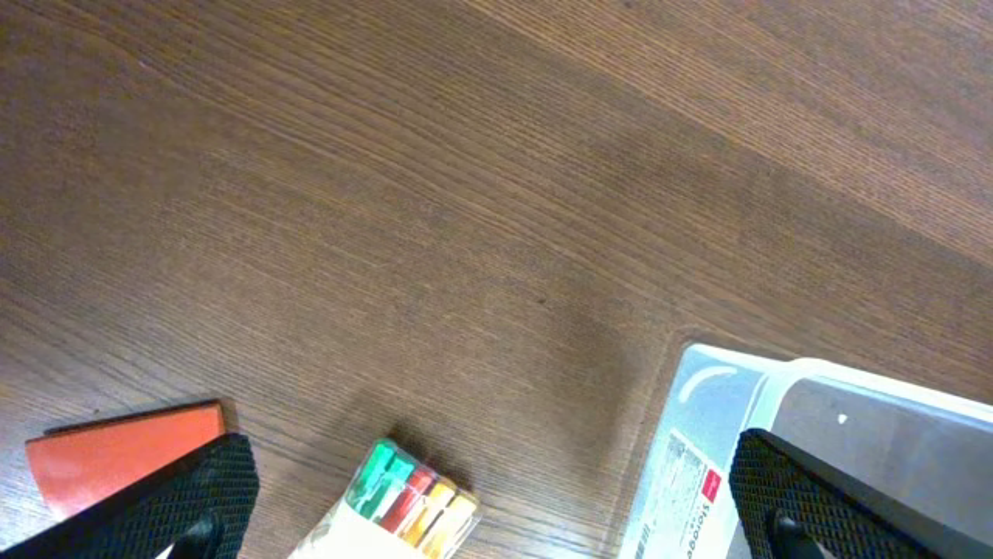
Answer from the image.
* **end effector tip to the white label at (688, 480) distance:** 18.2 cm
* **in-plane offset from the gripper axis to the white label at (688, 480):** right: 9.2 cm / down: 11.9 cm
